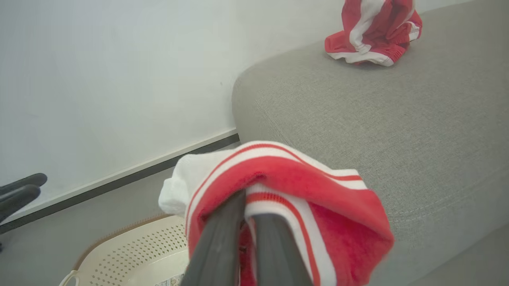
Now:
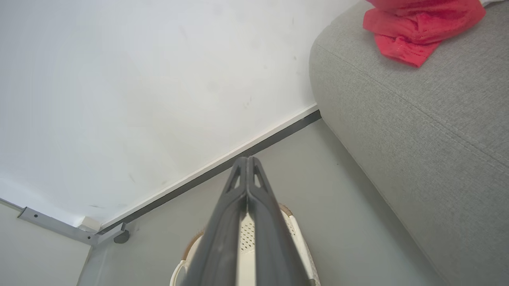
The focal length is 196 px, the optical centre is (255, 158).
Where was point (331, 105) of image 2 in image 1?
[242, 131]
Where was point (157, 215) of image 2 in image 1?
[45, 225]
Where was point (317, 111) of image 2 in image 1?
[236, 134]
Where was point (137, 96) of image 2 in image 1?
[44, 85]
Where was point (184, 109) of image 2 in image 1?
[100, 108]
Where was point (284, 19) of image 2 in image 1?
[215, 50]
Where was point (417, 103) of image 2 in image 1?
[286, 139]
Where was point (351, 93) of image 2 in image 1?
[253, 124]
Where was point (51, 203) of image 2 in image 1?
out of view
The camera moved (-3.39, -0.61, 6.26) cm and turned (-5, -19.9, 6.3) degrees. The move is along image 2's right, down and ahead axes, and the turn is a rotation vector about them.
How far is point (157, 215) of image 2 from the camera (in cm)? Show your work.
In image 1: (45, 225)
Lens distortion: too large to triangulate
Depth by eye ≈ 90.6 cm
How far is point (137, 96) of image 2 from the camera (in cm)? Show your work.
In image 1: (44, 85)
Lens distortion: too large to triangulate
Depth by eye ≈ 59.6 cm
